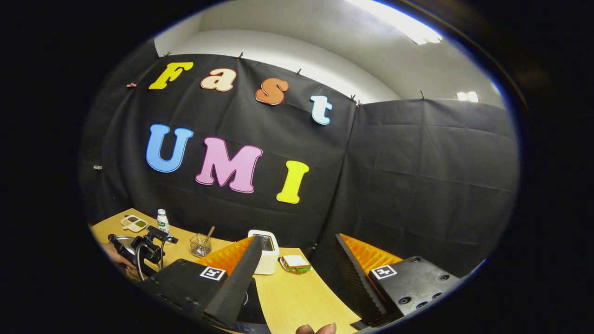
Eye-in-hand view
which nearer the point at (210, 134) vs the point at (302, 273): point at (302, 273)
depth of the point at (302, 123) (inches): 40.5
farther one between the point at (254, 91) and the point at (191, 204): point at (254, 91)
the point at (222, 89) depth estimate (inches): 31.3
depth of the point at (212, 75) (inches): 28.5
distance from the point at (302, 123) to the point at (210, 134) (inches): 25.2
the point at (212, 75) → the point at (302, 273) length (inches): 56.9
